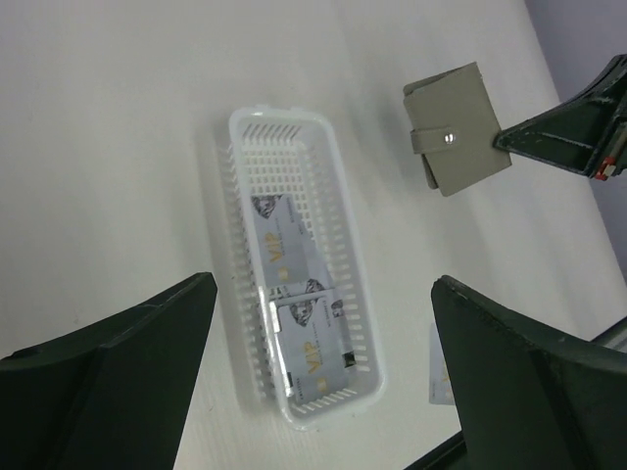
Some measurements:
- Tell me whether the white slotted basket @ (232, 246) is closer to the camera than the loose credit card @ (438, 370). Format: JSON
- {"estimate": true}
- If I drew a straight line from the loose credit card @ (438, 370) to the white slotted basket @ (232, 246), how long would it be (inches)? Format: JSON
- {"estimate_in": 10.4}
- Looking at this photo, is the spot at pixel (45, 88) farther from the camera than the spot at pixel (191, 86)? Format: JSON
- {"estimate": false}
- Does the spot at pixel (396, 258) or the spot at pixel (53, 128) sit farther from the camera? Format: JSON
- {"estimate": "spot at pixel (396, 258)"}
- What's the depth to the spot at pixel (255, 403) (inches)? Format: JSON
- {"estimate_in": 12.5}
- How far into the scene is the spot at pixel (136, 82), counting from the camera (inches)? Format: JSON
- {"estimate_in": 13.1}
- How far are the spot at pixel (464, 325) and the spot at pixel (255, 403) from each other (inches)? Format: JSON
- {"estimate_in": 9.9}
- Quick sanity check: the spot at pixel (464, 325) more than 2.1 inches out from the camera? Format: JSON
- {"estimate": true}
